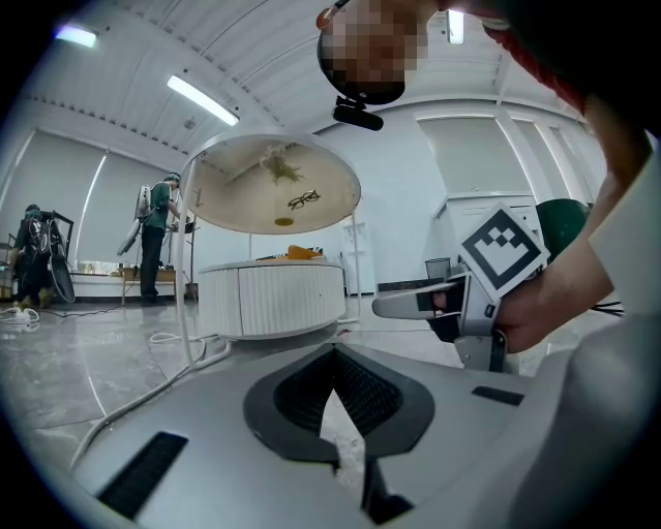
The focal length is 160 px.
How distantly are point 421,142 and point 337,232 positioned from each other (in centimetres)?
175.0

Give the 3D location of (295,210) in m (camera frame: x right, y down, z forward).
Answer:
(-0.140, -0.217, 0.601)

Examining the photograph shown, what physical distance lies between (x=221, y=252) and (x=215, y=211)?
3.09 m

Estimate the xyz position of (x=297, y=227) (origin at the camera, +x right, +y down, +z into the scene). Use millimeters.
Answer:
(-163, -181, 754)

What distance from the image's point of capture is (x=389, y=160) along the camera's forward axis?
1813mm

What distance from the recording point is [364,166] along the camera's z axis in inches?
76.23

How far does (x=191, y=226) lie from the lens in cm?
183.2

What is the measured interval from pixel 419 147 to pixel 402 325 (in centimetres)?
237.0

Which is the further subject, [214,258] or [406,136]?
[214,258]

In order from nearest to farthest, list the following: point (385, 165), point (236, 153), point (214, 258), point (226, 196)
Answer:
point (236, 153), point (226, 196), point (385, 165), point (214, 258)

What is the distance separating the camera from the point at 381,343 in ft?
1.09

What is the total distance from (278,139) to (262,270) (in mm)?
252

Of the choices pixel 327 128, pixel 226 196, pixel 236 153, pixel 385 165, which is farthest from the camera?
pixel 327 128

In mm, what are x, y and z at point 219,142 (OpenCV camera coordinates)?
(-207, -231, 215)

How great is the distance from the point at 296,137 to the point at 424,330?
0.53 metres

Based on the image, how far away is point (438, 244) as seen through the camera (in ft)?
5.04

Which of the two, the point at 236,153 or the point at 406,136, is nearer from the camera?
the point at 236,153

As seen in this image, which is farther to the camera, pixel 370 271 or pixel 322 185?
pixel 370 271

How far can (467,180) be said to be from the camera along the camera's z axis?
1.44m

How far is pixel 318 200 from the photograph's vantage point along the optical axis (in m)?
0.55

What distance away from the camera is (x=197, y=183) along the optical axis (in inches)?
12.06

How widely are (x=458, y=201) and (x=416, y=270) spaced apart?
32.37 inches

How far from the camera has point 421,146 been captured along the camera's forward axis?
65.11 inches
